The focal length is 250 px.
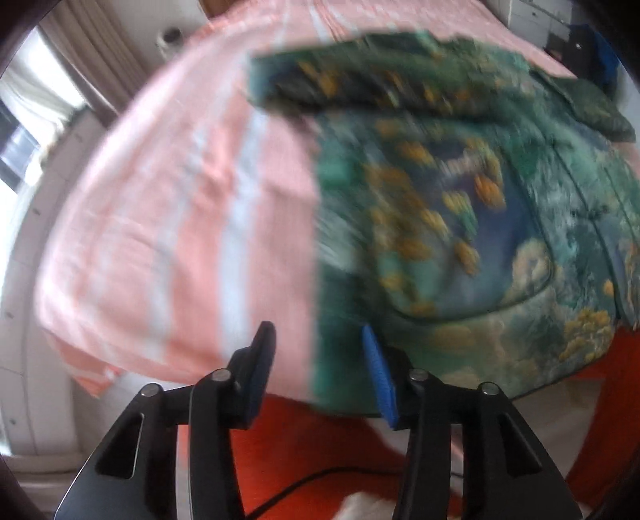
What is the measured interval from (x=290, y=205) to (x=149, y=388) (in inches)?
6.01

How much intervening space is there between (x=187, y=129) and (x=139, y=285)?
0.219m

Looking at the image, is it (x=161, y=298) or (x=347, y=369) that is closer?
(x=347, y=369)

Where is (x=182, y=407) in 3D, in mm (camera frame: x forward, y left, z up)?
(63, 44, -46)

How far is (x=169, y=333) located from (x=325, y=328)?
0.393 feet

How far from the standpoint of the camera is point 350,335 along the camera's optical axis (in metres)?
0.144

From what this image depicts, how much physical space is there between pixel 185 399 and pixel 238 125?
27.2 centimetres

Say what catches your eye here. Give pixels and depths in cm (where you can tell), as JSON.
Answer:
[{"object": "green patterned jacket", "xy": [459, 208]}, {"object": "pink-and-white striped bed", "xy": [180, 208], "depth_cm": 20.7}]

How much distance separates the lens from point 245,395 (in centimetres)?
6.9

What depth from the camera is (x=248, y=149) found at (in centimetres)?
21.6

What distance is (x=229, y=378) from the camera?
7.2cm

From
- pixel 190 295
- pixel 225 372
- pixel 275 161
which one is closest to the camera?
pixel 225 372

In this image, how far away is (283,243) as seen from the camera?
6.71 inches

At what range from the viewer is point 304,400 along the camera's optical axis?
139 millimetres

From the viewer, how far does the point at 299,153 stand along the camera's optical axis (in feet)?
0.653

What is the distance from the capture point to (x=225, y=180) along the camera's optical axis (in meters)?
0.207

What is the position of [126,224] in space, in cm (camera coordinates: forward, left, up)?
(21.5, 21.2, 4.7)

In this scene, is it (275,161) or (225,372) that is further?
(275,161)
